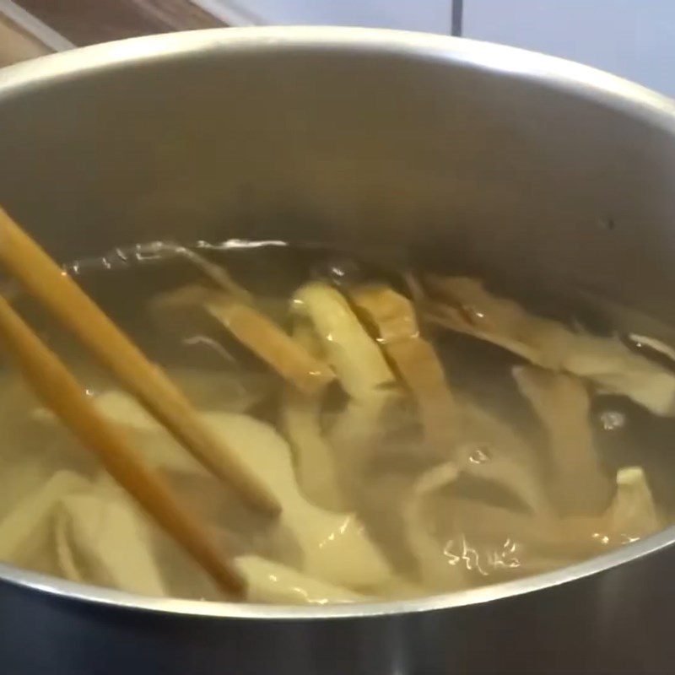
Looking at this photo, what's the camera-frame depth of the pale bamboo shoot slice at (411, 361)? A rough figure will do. Depth: 18 in.
